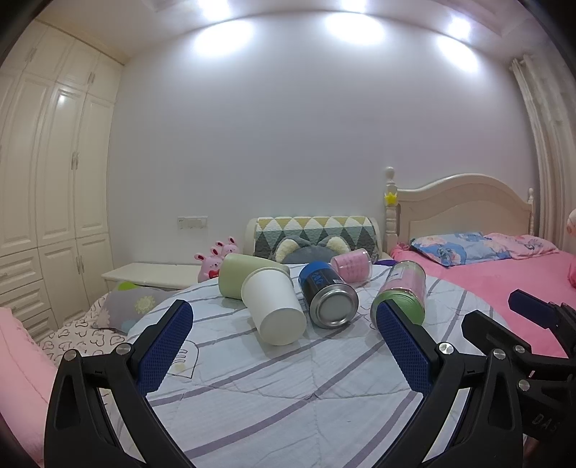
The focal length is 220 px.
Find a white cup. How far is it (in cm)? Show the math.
Location: (269, 296)
Edges: (252, 316), (296, 296)
Span in the image = √((296 - 252)² + (316 - 296)²) = 48 px
Physical span ≈ 5.5 cm
Distance from the camera = focal length × physical span / span in the image = 220 × 5.5 / 48 = 25.2 cm
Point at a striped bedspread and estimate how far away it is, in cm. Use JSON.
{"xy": [331, 399], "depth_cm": 14.3}
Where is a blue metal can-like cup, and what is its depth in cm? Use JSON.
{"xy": [331, 299], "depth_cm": 25.5}
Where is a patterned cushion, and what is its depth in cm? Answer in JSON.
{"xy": [356, 229], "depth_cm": 115.6}
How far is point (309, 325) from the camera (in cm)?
27.3
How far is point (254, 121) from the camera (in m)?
1.284
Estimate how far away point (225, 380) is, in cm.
16.6
